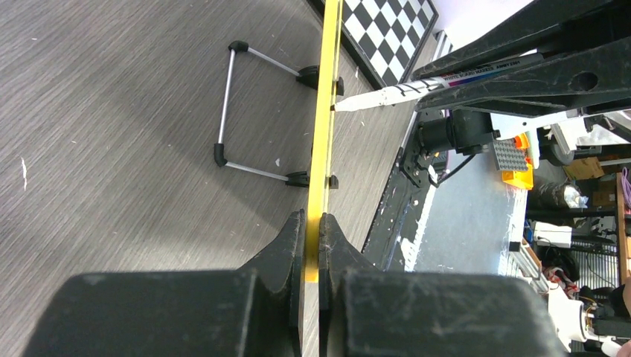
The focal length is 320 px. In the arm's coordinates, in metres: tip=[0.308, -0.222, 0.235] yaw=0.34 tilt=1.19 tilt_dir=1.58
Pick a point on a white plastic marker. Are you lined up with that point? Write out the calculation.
White plastic marker: pixel (411, 91)
Where the gripper would land, going straight down: (172, 233)
Offset right in the image ≈ 0.054 m
Offset up in the image ≈ 0.072 m
Image right, in the arm's axes = (cos(yaw), sin(yaw)) = (cos(0.34), sin(0.34)) = (0.943, 0.333)
Image up, in the arm's axes = (-sin(yaw), cos(yaw)) = (-0.333, 0.943)
Move = offset right * image right + offset up * image up = 0.054 * (0.943, 0.333) + 0.072 * (-0.333, 0.943) = (0.027, 0.086) m
Target = tip + move = (0.308, -0.222) + (0.027, 0.086) = (0.335, -0.136) m
Length of the move = sqrt(0.027^2 + 0.086^2) = 0.090 m
Lined up (within 0.02 m)? 0.090 >= 0.02, so no
